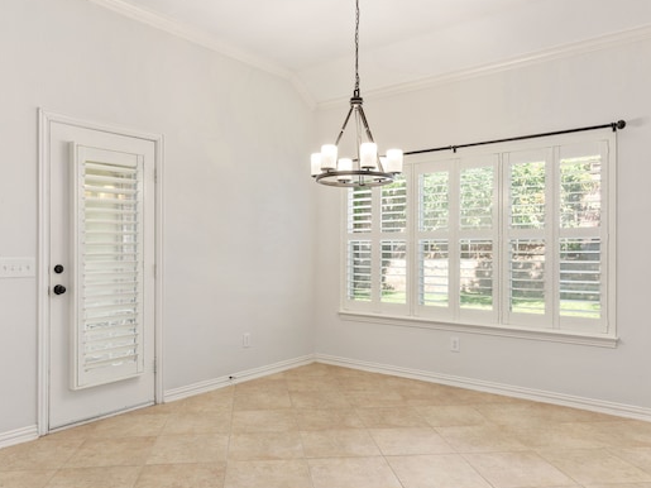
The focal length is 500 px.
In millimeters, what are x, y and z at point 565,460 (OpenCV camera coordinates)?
(1439, 1303, 3064)

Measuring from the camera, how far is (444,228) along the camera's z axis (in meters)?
4.76

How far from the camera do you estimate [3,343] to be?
307 cm

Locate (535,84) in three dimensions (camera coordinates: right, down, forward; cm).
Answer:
(177, -136, 436)

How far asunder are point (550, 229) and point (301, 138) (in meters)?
2.70

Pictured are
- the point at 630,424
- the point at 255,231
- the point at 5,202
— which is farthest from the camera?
the point at 255,231

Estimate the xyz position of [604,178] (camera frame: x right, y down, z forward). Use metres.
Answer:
(2.16, -0.50, 4.01)

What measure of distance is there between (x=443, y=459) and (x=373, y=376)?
197 cm

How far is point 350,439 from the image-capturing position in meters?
3.35

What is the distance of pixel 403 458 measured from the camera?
3060 millimetres

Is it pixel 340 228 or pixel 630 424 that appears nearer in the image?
pixel 630 424

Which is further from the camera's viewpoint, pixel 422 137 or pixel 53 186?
pixel 422 137

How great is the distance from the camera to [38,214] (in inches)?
128

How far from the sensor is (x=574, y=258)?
411 centimetres

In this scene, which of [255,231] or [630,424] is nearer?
[630,424]

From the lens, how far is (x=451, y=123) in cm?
478

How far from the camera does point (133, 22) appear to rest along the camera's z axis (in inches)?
152

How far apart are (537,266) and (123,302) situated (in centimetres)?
336

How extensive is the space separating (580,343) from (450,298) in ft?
3.65

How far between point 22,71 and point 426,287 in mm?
3739

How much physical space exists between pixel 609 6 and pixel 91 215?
4.09 metres

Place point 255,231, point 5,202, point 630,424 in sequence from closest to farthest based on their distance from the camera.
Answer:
point 5,202 < point 630,424 < point 255,231

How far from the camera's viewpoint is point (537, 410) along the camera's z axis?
158 inches
